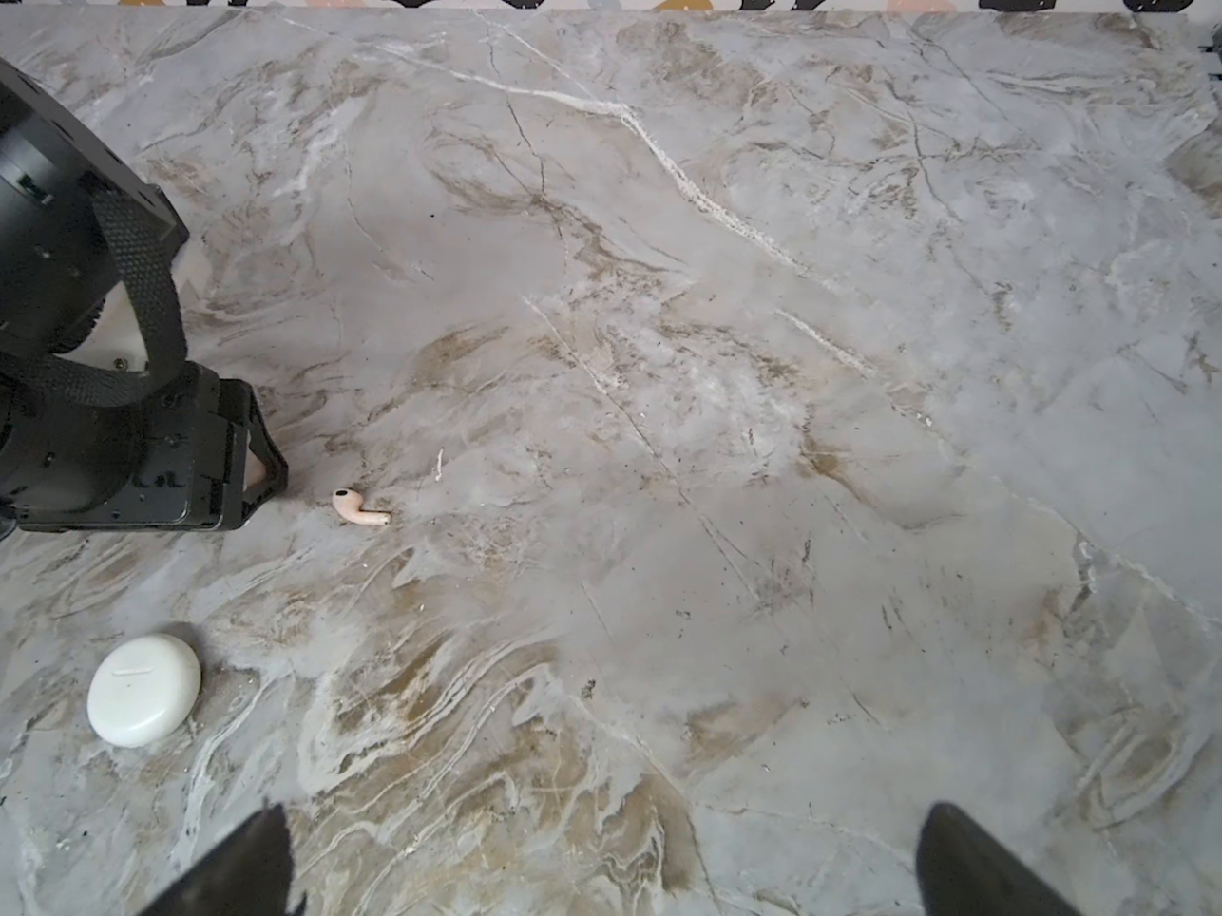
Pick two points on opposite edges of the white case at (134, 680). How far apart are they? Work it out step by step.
Physical size: about 5.0 cm
Edge pixels: (108, 654), (179, 725)
Size in the image = sqrt((179 - 108)^2 + (725 - 654)^2) = 100 px
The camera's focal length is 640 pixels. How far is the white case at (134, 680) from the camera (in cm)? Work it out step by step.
Distance from the camera = focal length * physical size / size in the image = 640 * 5.0 / 100 = 32.0 cm
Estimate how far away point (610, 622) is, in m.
0.325
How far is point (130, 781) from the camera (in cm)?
30.9
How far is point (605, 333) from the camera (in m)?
0.396
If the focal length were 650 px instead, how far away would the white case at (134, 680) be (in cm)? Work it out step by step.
Distance from the camera = focal length * physical size / size in the image = 650 * 5.0 / 100 = 32.5 cm
